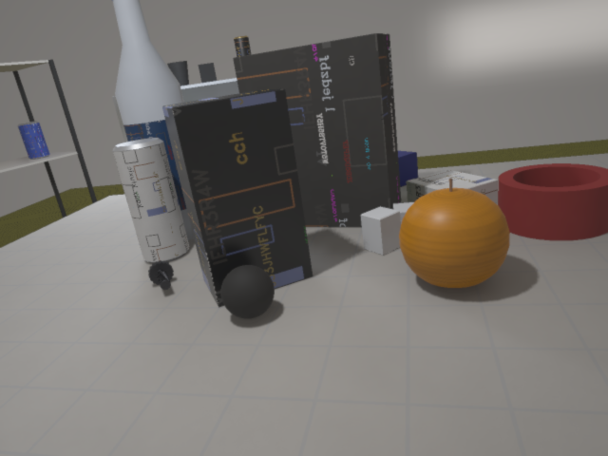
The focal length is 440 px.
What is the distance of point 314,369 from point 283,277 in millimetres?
125

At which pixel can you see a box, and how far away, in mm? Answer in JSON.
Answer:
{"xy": [335, 123], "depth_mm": 484}

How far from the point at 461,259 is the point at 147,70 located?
1.303 ft

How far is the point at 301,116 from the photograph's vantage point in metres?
0.49

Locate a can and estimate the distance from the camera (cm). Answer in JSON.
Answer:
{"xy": [152, 199], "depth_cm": 47.3}

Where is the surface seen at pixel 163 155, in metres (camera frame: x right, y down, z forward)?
(-0.151, -0.078, 0.478)

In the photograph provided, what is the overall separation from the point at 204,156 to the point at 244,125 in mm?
40

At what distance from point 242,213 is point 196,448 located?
0.19m

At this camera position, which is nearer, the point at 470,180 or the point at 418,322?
the point at 418,322

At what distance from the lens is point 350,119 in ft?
1.56

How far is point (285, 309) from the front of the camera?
366 millimetres

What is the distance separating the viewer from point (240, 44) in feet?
5.12

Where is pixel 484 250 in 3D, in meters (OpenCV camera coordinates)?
(0.130, 0.016, 0.318)

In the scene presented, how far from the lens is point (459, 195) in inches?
13.24

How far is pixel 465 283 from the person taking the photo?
334mm

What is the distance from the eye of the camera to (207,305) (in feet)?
1.28

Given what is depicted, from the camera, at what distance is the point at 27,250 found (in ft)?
2.03

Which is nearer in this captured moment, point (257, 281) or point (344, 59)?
point (257, 281)

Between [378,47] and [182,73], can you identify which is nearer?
[378,47]
